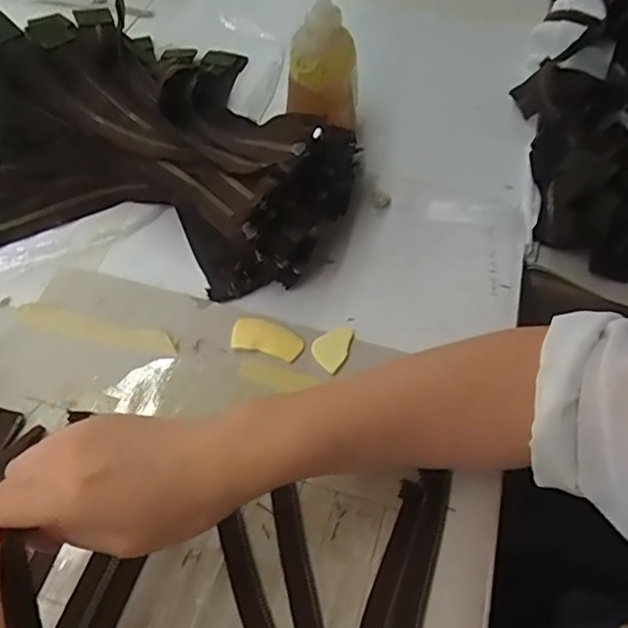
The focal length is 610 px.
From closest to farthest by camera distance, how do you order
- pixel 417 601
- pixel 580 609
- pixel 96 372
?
pixel 417 601, pixel 96 372, pixel 580 609

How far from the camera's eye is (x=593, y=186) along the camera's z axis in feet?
1.619

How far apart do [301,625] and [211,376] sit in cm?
17.4

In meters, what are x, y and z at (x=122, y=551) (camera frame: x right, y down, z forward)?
(-0.094, 0.117, 0.302)

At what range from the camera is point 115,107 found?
527 millimetres

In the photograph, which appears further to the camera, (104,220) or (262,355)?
(104,220)

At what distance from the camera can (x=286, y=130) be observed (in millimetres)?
459

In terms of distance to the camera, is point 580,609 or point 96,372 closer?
point 96,372

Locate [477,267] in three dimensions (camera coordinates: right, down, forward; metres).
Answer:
(0.133, -0.038, 0.501)

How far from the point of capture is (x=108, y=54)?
1.802 feet

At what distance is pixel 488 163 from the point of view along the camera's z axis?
1.852ft

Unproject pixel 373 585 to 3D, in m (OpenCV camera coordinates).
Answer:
(0.036, 0.163, 0.368)

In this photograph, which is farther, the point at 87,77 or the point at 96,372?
the point at 87,77

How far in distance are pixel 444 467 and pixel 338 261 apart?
0.631 ft

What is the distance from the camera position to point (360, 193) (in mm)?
529

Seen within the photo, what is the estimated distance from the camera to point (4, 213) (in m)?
0.502

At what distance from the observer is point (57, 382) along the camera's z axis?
0.440 meters

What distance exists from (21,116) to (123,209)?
116 mm

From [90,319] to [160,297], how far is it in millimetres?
54

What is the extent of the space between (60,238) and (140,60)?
0.205 metres

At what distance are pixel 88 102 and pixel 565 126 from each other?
1.393 ft

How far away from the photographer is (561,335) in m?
0.368

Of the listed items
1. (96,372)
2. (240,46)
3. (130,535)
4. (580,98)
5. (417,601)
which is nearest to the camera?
(130,535)
